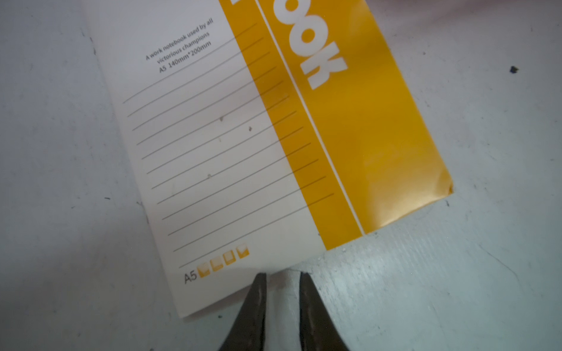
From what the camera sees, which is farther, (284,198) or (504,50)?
(504,50)

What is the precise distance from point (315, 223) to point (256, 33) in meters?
0.123

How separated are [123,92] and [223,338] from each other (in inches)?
5.62

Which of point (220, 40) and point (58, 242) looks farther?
point (220, 40)

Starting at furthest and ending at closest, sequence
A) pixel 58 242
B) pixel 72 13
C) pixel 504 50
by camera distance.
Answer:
pixel 504 50 > pixel 72 13 > pixel 58 242

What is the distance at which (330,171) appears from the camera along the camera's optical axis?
122 mm

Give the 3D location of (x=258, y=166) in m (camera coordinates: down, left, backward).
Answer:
(-0.005, 0.013, -0.120)

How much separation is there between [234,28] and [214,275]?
0.147 meters

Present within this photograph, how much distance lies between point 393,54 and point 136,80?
176 mm

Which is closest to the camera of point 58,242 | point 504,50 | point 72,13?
point 58,242

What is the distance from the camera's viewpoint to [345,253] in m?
0.116

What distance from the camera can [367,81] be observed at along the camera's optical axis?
0.432ft

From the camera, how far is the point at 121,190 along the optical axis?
4.34 inches

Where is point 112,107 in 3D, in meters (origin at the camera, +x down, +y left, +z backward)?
(-0.038, 0.100, -0.118)

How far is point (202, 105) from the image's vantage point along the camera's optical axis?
0.124 meters

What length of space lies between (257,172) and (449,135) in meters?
0.134

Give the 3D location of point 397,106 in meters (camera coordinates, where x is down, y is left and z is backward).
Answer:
(-0.043, -0.078, -0.131)

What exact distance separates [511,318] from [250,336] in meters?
0.159

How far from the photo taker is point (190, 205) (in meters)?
0.113

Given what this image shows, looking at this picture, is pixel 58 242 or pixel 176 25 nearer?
pixel 58 242

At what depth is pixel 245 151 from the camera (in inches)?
4.77

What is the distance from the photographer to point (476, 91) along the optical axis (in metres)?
0.147

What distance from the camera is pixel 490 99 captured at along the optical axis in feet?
0.483
